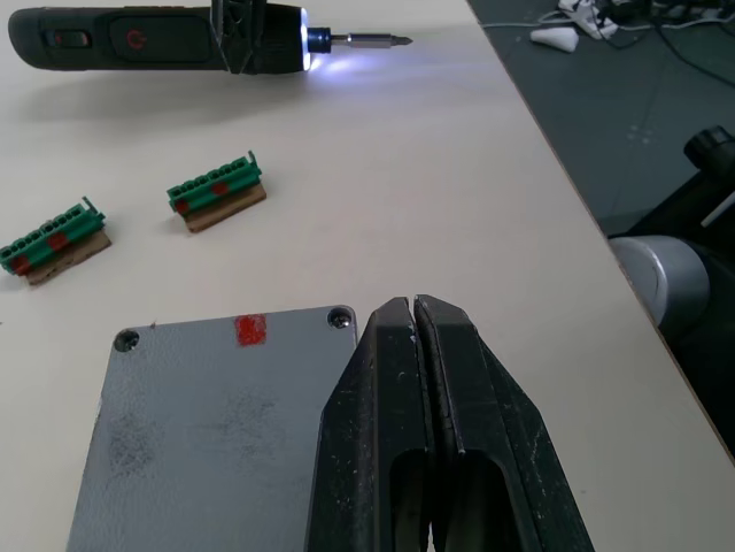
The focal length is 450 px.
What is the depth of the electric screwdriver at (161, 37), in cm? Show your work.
Physical span: about 22.5 cm
Edges: (10, 37), (404, 37)
Span in pixels = 404 - 10 = 394 px
Depth = focal length * physical span / span in pixels = 450 * 22.5 / 394 = 25.7 cm
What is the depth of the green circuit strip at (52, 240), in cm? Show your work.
Physical span: about 1.5 cm
Edges: (42, 224), (60, 252)
Span in pixels = sqrt((60 - 42)^2 + (252 - 224)^2) = 33 px
Depth = focal length * physical span / span in pixels = 450 * 1.5 / 33 = 20.5 cm
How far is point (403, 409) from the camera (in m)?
0.06
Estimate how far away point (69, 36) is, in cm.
23.8
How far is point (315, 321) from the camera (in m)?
0.13
